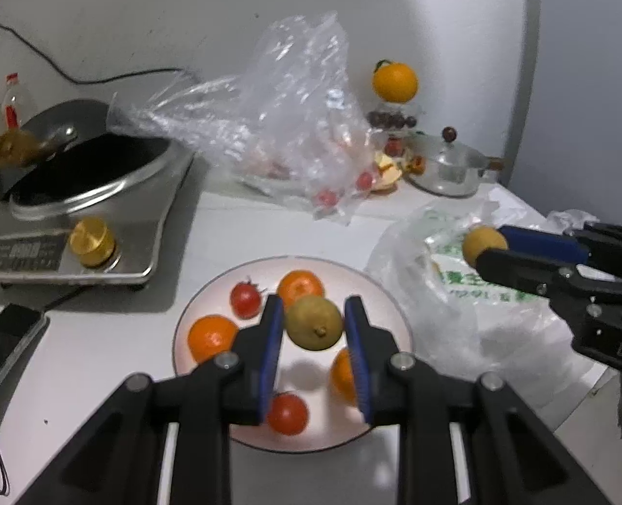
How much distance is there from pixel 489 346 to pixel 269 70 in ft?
1.20

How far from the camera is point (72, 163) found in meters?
0.28

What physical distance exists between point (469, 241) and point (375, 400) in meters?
0.11

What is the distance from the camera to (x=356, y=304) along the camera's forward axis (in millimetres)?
116

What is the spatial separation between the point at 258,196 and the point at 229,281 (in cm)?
21.3

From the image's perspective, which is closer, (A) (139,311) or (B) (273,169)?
(A) (139,311)

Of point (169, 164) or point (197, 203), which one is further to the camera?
point (197, 203)

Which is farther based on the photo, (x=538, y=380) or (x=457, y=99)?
(x=457, y=99)

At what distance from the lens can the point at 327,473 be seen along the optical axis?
0.15 metres

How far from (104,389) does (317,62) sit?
0.43 metres

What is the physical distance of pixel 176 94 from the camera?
1.324ft

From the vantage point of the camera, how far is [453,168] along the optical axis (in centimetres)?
43.3

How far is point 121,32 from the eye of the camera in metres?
0.39

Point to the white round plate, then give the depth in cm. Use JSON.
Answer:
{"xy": [392, 306], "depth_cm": 23.8}

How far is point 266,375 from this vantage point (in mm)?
79

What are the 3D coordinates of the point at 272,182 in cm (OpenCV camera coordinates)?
(-5.4, -9.8, 40.6)

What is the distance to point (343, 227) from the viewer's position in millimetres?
384

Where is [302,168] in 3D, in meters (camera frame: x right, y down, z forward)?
(-0.011, -0.111, 0.383)
